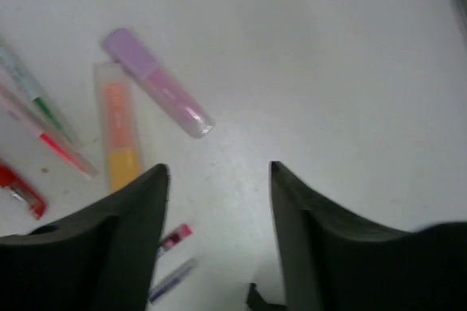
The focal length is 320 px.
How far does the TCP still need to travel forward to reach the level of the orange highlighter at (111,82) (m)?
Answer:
Approximately 0.126 metres.
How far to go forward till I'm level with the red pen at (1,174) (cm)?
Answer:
5.0 centimetres in the pointing direction.
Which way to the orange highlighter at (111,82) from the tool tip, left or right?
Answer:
Left!
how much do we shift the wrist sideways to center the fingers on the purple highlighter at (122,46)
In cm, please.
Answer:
Roughly 8.6 centimetres left.
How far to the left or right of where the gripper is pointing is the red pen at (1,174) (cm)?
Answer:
About 17.4 centimetres left, I think.
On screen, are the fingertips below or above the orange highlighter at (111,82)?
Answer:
In the camera image, the fingertips are below the orange highlighter at (111,82).
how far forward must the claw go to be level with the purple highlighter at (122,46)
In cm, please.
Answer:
About 14.7 centimetres, forward only.
